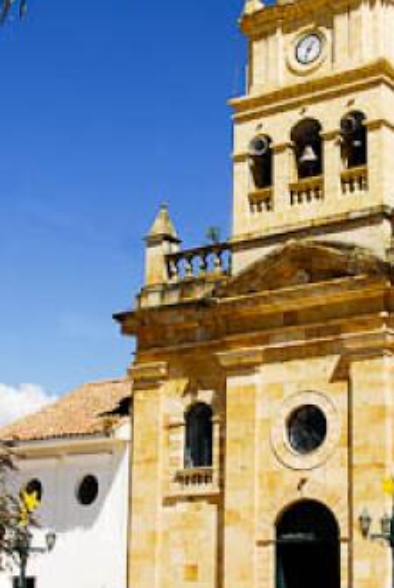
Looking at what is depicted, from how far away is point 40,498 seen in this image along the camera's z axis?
35547 millimetres

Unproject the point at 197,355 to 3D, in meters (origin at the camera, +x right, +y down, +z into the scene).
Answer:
(0.01, 1.61, 32.10)

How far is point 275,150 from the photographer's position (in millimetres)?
31986

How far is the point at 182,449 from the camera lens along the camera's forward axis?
105 ft

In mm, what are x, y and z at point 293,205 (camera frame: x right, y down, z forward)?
(2474, -2264, 31301)

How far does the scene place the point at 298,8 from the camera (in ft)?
106

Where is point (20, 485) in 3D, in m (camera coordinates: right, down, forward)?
(-5.16, 5.64, 36.55)

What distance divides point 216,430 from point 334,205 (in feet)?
21.2

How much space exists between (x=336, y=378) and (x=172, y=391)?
5.34m

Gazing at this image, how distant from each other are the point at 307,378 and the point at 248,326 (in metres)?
2.36

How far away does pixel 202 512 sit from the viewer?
31.0 meters

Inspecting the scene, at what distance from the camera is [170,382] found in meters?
32.5

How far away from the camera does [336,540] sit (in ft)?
93.0

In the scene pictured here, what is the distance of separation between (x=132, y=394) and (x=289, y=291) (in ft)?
19.5

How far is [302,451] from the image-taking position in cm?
2935

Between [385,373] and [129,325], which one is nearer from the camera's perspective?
[385,373]

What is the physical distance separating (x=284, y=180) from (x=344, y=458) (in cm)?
761

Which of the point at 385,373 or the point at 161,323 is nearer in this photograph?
the point at 385,373

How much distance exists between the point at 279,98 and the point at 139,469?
10454 millimetres

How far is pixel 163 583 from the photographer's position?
31.3m
